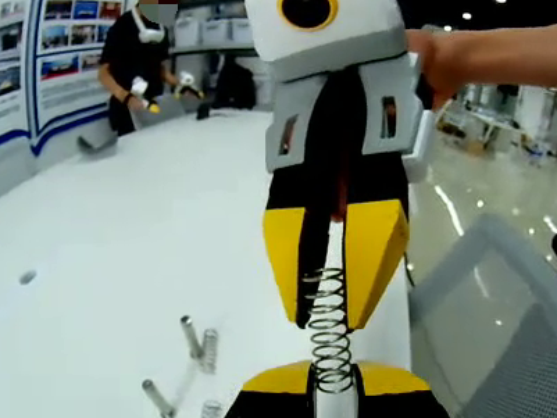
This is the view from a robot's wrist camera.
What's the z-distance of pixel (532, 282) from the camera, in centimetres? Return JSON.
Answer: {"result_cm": 20.1}
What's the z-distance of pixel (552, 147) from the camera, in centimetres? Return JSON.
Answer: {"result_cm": 387.7}
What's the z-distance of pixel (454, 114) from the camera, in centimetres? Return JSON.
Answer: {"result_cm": 476.6}
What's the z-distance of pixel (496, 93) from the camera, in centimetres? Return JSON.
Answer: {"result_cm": 447.1}
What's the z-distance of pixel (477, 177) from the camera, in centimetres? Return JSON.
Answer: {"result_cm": 324.5}
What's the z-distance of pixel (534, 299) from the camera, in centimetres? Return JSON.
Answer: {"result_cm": 19.4}
